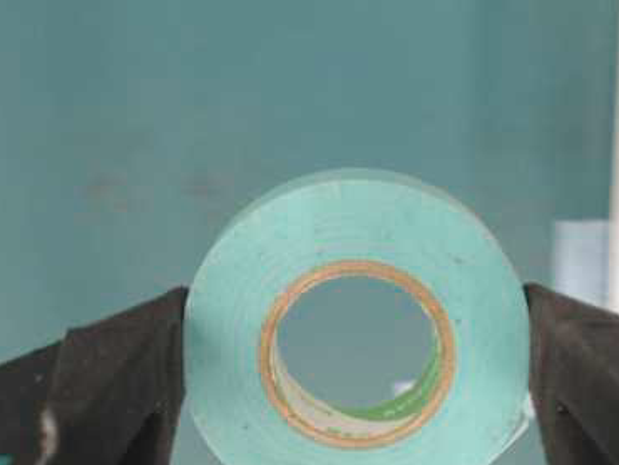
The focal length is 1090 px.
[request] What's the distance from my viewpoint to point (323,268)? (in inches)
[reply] 6.3in
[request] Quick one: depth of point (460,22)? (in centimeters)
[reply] 34.4cm
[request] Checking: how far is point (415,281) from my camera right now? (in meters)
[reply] 0.159m
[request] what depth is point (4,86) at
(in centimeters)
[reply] 32.1cm
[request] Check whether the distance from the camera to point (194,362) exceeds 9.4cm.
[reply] yes
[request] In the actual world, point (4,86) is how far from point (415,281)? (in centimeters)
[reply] 19.9cm
